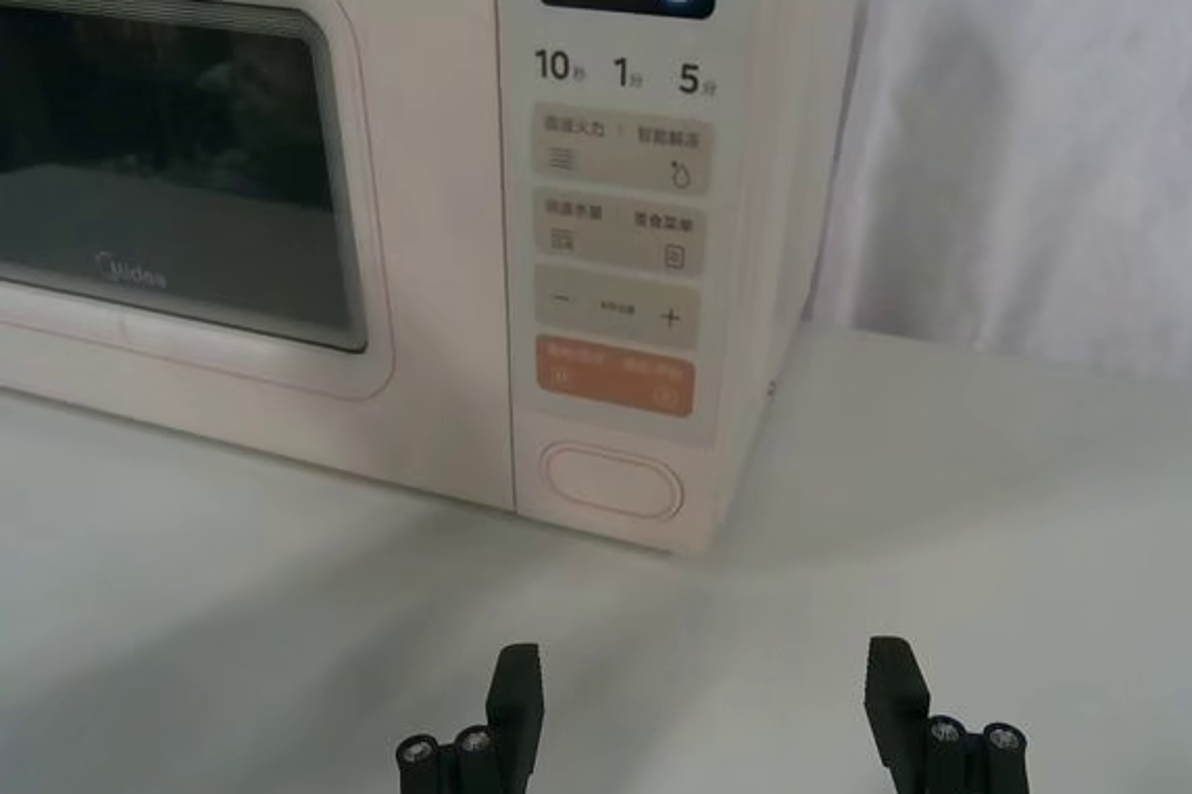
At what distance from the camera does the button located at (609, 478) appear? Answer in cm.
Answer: Close to 31.5 cm.
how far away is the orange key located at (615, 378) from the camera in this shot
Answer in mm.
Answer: I'd say 292 mm.
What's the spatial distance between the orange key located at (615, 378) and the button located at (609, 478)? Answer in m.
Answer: Straight line: 0.045 m.
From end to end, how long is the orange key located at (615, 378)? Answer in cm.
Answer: I'd put the orange key located at (615, 378) at 5.8 cm.
